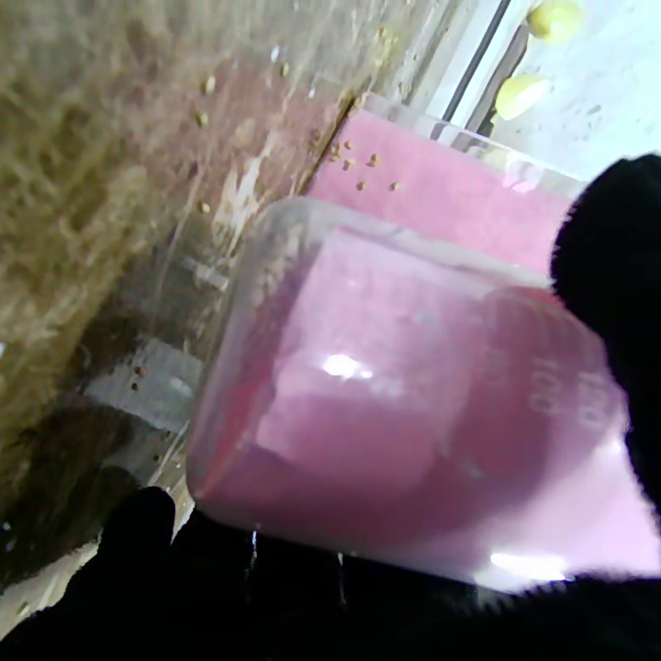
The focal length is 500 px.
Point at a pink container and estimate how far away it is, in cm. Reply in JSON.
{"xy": [408, 423], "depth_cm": 7.6}
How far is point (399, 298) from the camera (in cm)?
7.7
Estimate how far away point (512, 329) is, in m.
0.078
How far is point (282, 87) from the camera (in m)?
0.122
